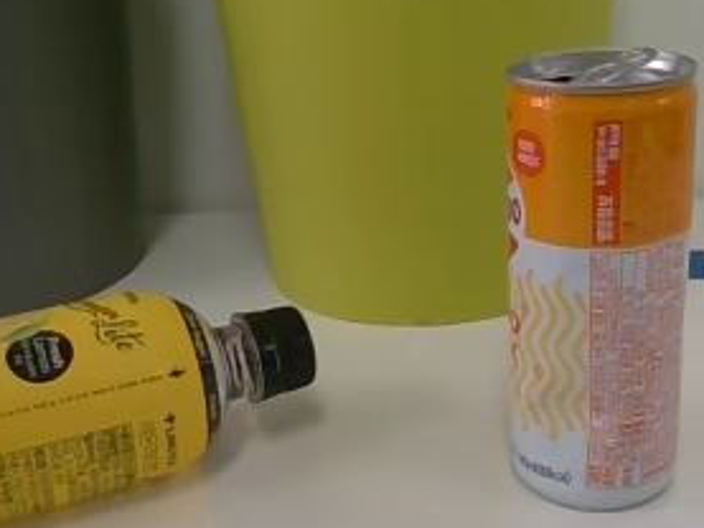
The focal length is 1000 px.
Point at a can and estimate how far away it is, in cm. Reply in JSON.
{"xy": [601, 171], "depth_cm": 26.4}
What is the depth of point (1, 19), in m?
0.44
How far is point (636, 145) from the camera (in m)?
0.26
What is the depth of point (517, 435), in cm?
32.2
